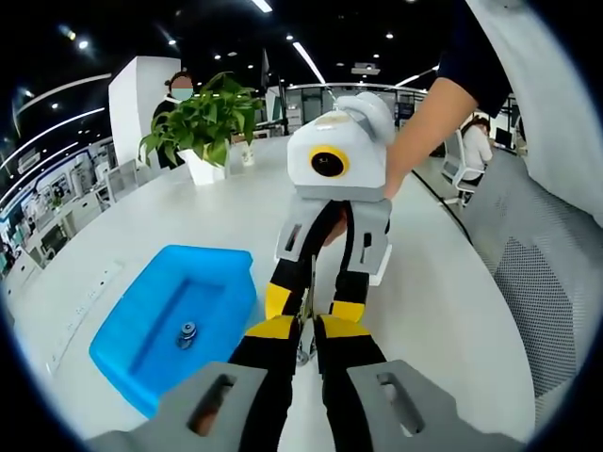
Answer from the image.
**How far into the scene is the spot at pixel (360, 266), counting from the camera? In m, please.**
0.134m

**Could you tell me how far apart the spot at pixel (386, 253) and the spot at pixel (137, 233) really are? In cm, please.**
48.9cm

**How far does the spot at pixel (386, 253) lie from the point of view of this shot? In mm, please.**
135mm

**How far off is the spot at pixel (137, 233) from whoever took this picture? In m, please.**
0.335m

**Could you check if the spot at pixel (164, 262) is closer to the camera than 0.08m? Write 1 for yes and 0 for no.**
0

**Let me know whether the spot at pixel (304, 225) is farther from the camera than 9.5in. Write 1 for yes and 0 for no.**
0

